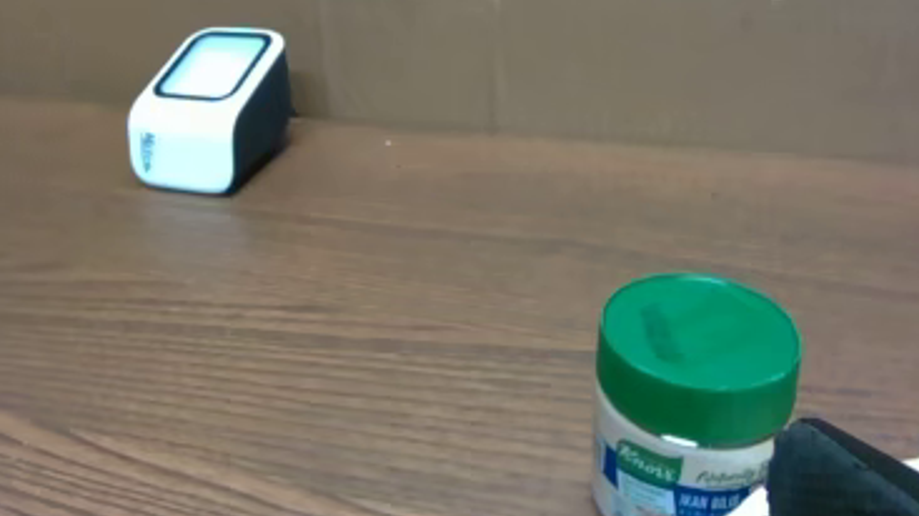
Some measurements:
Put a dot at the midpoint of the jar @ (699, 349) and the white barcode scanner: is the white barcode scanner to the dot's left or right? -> left
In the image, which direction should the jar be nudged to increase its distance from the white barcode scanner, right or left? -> right
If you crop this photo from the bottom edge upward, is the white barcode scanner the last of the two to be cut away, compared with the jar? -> yes
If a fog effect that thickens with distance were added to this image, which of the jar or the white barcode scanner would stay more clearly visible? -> the jar
